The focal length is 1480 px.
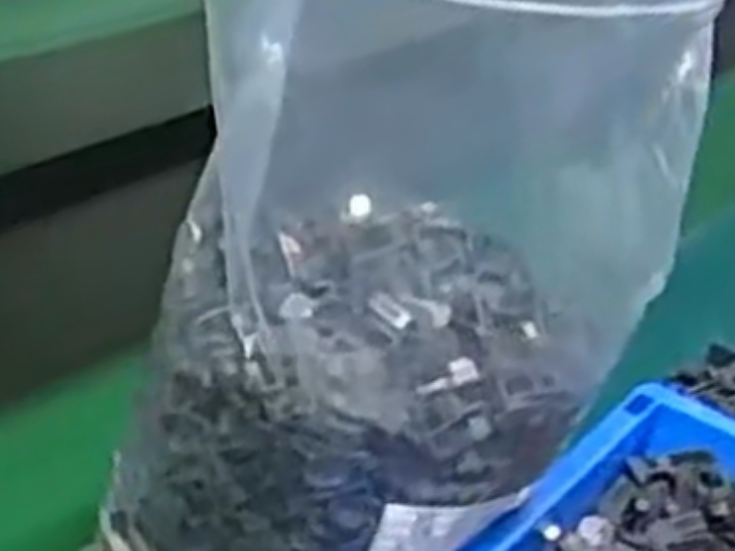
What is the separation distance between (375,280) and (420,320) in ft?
0.08

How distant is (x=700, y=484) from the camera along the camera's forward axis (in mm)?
650

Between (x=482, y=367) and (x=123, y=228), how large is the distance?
0.30 metres

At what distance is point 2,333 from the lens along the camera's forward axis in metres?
0.71

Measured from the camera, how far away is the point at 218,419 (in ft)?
1.63

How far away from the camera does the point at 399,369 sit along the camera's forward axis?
0.52 metres

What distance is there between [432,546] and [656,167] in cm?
15.2

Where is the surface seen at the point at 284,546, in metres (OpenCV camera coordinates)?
(-0.029, 0.094, 0.510)

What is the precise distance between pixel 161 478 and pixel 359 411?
0.318 ft

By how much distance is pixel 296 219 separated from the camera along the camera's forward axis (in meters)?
0.58

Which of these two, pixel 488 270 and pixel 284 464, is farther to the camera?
pixel 488 270

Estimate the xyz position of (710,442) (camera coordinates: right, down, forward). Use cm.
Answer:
(14.8, 7.3, 65.6)

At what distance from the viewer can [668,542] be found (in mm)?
622

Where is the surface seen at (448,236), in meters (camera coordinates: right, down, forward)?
(0.031, -0.015, 0.589)

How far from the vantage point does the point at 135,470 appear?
55.6cm

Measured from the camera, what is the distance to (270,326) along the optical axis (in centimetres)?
48.2

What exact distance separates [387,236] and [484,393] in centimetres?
10.0

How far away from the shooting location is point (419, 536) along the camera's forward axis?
0.51m

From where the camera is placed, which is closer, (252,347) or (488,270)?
(252,347)

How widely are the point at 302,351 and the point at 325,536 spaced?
0.07 metres
